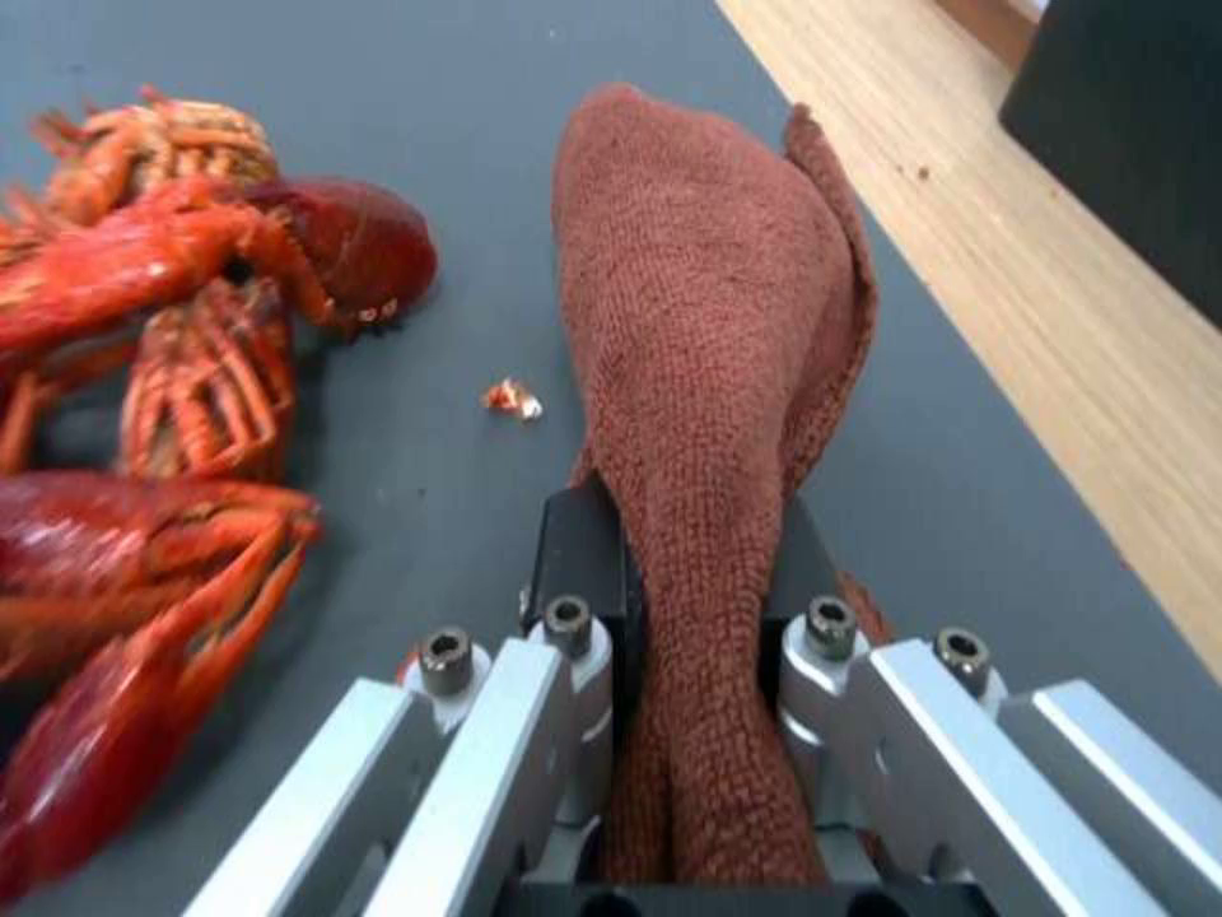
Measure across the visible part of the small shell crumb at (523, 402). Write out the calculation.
Physical span: about 1.6 cm
Edges: (488, 390), (543, 409)
Span in the image = sqrt((543 - 488)^2 + (409 - 390)^2) = 58 px
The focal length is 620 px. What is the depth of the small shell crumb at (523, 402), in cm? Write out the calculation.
Depth = focal length * physical span / span in the image = 620 * 1.6 / 58 = 17.1 cm
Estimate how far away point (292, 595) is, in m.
0.137
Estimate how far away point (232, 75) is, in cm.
21.8
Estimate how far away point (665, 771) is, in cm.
9.3
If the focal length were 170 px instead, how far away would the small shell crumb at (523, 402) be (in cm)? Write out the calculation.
Depth = focal length * physical span / span in the image = 170 * 1.6 / 58 = 4.7 cm
